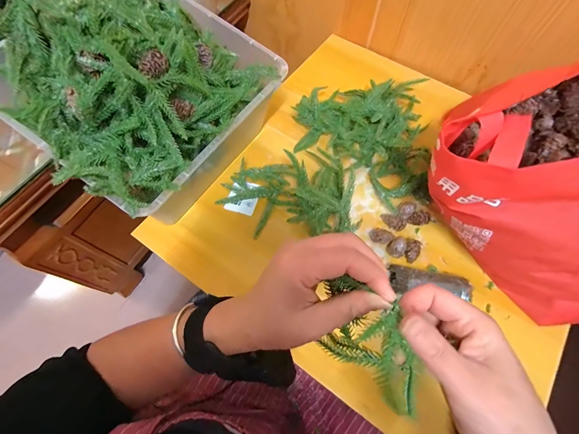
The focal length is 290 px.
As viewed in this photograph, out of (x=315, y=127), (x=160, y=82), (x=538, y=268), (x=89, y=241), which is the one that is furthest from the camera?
(x=89, y=241)

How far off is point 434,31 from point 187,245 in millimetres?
603

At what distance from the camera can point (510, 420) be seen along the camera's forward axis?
0.527ft

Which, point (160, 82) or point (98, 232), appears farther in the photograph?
point (98, 232)

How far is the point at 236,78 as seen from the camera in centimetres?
40.6

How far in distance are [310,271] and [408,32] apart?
2.007 ft

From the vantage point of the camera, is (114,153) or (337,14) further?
(337,14)

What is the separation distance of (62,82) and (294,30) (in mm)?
589

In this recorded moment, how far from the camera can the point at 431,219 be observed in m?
0.468

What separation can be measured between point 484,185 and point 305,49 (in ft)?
2.028

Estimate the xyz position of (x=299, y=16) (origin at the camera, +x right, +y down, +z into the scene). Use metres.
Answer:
(0.024, -0.483, 0.702)

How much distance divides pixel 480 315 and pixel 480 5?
1.799 feet

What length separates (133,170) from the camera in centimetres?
30.8

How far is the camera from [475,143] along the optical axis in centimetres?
29.8

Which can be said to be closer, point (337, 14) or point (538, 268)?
point (538, 268)

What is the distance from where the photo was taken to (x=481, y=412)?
0.537 ft

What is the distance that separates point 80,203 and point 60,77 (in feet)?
1.283

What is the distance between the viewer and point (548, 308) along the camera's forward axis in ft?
1.297

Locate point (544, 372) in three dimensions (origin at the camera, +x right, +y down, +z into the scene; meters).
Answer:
(0.335, 0.204, 0.382)

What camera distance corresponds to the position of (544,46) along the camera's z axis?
476 mm

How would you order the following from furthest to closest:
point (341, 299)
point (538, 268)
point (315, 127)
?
point (315, 127) → point (538, 268) → point (341, 299)

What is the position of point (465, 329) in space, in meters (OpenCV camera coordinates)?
(0.112, 0.072, 0.185)

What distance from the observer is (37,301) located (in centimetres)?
107.6
